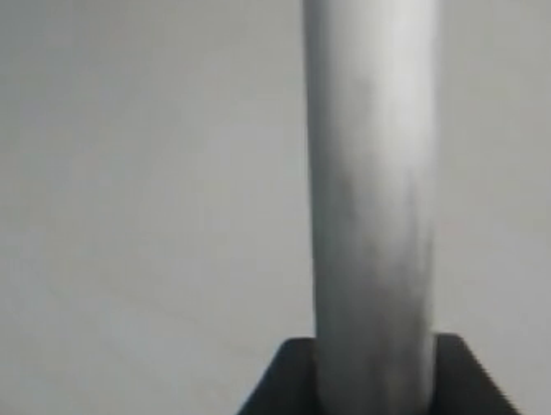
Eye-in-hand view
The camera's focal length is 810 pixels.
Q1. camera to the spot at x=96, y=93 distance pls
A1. 24 cm.

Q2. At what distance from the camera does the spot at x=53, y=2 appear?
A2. 24 cm.

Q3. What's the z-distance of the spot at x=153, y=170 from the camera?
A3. 24 cm.

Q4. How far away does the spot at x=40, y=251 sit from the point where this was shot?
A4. 26 cm.

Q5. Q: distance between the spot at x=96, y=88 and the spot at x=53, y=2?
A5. 3 cm.

